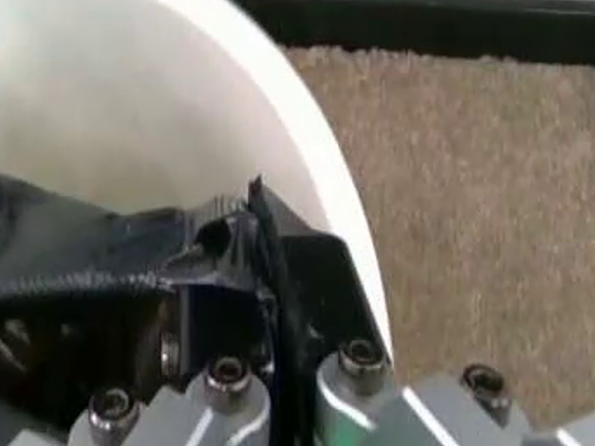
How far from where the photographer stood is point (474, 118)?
0.519m

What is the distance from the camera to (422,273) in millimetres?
470

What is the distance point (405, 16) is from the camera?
0.511 meters

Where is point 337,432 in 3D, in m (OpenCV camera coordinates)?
(0.006, 0.025, 0.091)

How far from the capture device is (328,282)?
110mm

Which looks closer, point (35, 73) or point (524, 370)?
point (35, 73)

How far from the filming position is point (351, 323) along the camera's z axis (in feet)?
0.339

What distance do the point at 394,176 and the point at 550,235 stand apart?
123 mm

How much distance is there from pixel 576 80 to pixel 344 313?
19.50 inches

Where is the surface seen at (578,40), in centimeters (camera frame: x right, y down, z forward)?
(23.1, -11.5, 52.0)

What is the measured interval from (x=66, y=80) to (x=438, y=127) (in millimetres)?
360

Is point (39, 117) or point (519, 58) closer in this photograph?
point (39, 117)

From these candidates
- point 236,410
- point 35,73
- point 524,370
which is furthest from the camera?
point 524,370

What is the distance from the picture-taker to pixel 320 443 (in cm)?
9.4

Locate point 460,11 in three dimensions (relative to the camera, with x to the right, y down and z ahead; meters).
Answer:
(0.133, -0.134, 0.505)

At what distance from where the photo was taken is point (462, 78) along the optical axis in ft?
1.746

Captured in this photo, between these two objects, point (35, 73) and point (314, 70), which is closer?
point (35, 73)

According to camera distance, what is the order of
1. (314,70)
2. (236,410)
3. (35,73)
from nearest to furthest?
(236,410), (35,73), (314,70)

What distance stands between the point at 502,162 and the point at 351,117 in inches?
4.96

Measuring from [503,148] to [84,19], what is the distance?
0.392 metres

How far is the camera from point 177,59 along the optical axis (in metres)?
0.204

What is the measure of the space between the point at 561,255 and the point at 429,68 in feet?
0.524

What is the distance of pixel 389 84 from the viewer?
529mm
